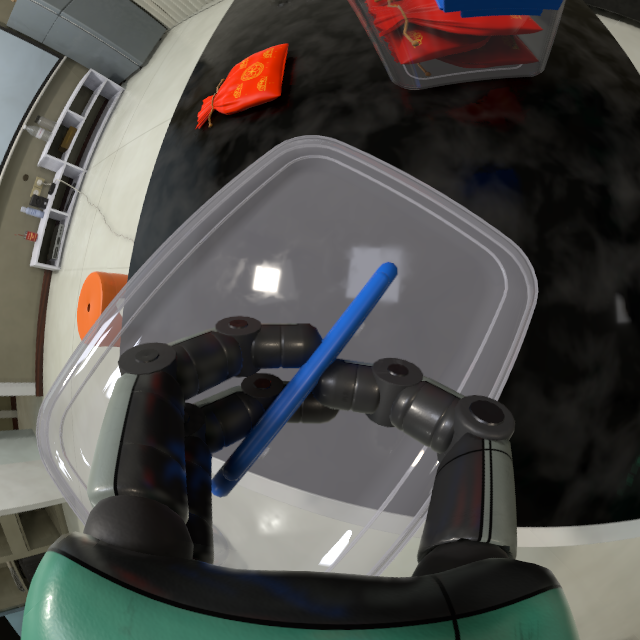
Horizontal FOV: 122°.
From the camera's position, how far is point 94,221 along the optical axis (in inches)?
54.20

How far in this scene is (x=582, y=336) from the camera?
6.44 inches

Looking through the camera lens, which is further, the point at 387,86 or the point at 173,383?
the point at 387,86

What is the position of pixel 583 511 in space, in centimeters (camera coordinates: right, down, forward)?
(21.6, 15.7, 14.1)

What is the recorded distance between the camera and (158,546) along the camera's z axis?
1.18 inches

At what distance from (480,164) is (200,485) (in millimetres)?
278

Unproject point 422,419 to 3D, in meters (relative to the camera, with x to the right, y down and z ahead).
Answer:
(0.031, 0.030, 0.084)

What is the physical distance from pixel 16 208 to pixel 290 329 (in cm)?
272.4

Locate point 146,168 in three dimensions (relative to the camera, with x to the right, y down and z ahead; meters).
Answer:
(-0.847, -0.740, 1.165)

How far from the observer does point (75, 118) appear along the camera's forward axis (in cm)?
140.3

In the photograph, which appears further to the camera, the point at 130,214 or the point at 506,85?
the point at 130,214

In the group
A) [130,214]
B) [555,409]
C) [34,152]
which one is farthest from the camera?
[34,152]

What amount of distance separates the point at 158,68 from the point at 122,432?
2601 mm

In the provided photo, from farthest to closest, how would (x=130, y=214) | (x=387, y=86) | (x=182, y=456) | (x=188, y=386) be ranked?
(x=130, y=214)
(x=387, y=86)
(x=188, y=386)
(x=182, y=456)

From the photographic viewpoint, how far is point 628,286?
0.479 feet

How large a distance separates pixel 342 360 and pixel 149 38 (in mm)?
3180

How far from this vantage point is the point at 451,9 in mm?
96

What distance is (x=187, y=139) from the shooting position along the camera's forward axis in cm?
37.0

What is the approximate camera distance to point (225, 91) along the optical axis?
1.037 feet

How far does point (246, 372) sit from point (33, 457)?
122.14 inches

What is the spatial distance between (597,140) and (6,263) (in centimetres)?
286.3

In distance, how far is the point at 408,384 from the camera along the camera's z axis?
92 millimetres
